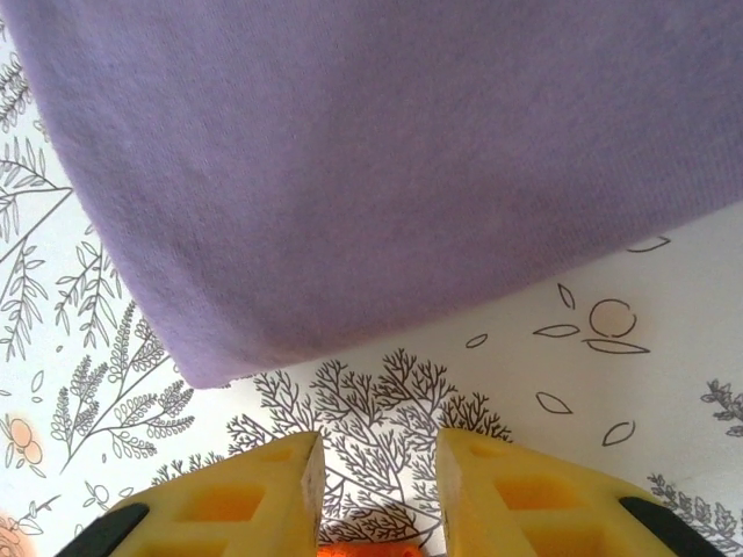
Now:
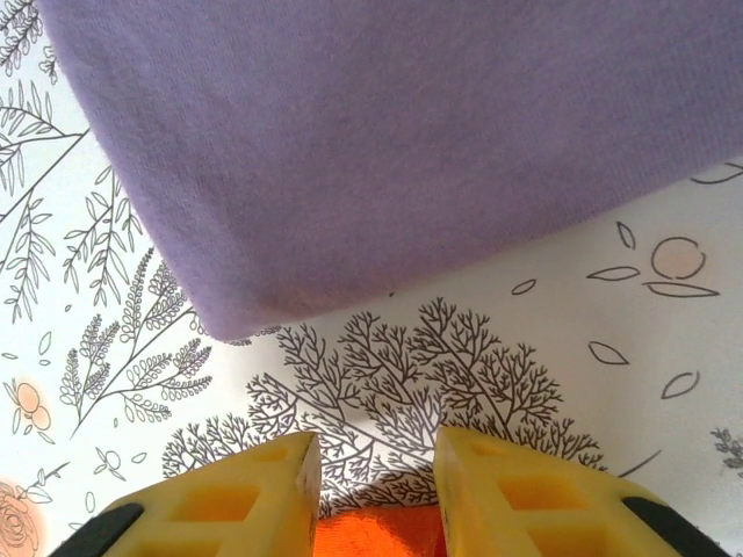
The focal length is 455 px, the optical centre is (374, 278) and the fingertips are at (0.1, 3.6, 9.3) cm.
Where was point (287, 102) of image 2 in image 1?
[256, 175]
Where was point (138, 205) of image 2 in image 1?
[121, 269]
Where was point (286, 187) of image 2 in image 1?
[256, 252]
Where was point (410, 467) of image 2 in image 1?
[378, 504]
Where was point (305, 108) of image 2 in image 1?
[272, 181]
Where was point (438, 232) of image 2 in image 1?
[391, 298]
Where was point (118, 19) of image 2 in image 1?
[103, 100]
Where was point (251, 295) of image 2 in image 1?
[224, 350]
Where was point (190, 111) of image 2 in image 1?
[169, 183]
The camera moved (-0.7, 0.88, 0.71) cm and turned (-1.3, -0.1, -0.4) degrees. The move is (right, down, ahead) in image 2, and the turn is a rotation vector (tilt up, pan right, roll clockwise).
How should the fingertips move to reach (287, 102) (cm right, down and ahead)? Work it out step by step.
Match in image 1: (256, 175)
Lens distortion: small
With the camera's turn undone = (256, 175) rotated by (1.3, 0.1, 0.4) degrees = (257, 163)
Disparity in y = 163 - 102 = 61 px
Pixels from centre = 163 - 278 = -115 px
Depth = (focal length * move down - pixels from centre * move ahead) / disparity = (455 * 0.88 - (-115) * 0.71) / 61 = (400.4 - (-81.65)) / 61 = 482.05 / 61 = 7.9 cm
Right of the camera = (x - centre x) * depth / focal length = (287 - 374) * 7.9 / 455 = -1.5 cm
Down from the camera = (y - centre y) * depth / focal length = (102 - 278) * 7.9 / 455 = -3.1 cm
From the fingertips = (right, down, depth) - fingertips = (-1.5, -3.1, 7.9) - (0.1, 3.6, 9.3) = (-1.6, -6.7, -1.4) cm
Between the fingers? no
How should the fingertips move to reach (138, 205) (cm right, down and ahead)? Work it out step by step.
Match in image 1: (121, 269)
Lens distortion: small
With the camera's turn undone = (121, 269) rotated by (1.3, 0.1, 0.4) degrees = (122, 257)
Disparity in y = 257 - 205 = 52 px
Pixels from centre = 257 - 278 = -21 px
Depth = (focal length * move down - pixels from centre * move ahead) / disparity = (455 * 0.88 - (-21) * 0.71) / 52 = (400.4 - (-14.91)) / 52 = 415.31 / 52 = 8.0 cm
Right of the camera = (x - centre x) * depth / focal length = (138 - 374) * 8.0 / 455 = -4.1 cm
Down from the camera = (y - centre y) * depth / focal length = (205 - 278) * 8.0 / 455 = -1.3 cm
From the fingertips = (right, down, depth) - fingertips = (-4.1, -1.3, 8.0) - (0.1, 3.6, 9.3) = (-4.2, -4.9, -1.3) cm
Between the fingers? no
